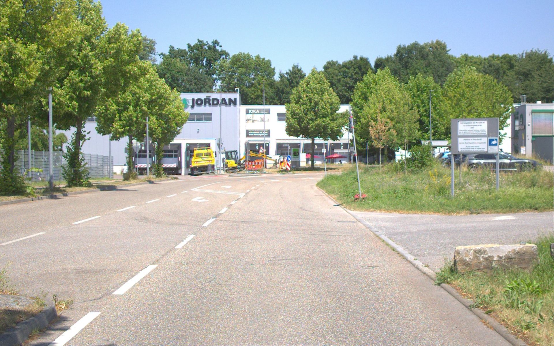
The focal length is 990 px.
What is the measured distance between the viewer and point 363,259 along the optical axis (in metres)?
15.5

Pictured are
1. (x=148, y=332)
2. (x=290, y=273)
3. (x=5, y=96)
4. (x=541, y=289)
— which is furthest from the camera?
(x=5, y=96)

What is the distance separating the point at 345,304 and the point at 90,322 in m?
2.83

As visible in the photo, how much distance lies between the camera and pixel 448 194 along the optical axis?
30.5 m

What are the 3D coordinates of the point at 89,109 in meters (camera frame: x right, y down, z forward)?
(-8.29, -2.66, 44.03)

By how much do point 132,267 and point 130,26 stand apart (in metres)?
31.4

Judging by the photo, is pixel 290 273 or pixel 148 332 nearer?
pixel 148 332

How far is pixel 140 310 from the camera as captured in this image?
9.90 metres

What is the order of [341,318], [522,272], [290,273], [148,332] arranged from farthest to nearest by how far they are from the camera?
1. [290,273]
2. [522,272]
3. [341,318]
4. [148,332]

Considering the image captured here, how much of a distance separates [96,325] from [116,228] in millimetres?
12700

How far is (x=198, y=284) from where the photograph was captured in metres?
12.1

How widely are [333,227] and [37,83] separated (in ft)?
45.9

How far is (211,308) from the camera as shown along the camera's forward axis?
9.94 metres

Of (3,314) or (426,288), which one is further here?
(426,288)

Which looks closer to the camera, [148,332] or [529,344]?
[529,344]

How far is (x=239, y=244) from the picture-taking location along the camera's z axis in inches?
710

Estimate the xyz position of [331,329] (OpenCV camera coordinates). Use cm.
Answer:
(51, 144, 895)

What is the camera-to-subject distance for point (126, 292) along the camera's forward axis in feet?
36.5

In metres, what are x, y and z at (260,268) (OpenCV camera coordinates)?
(-0.21, 1.38, 13.86)

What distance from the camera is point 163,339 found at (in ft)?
27.4

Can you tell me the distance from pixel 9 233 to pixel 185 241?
3.76m

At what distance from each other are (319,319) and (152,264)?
5.18 m

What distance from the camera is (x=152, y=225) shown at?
74.5 feet
